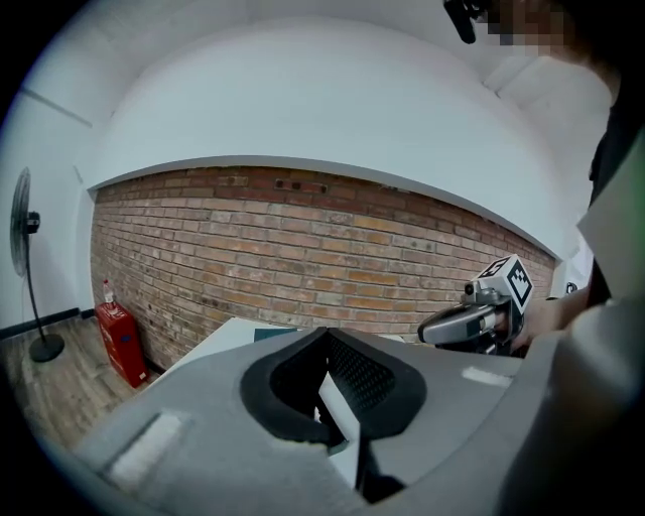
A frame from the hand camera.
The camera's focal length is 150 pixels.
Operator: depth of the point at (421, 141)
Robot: The depth is 0.479 m.
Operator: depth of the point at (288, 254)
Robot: The depth is 0.627 m.
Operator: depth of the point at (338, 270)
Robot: The depth is 0.635 m.
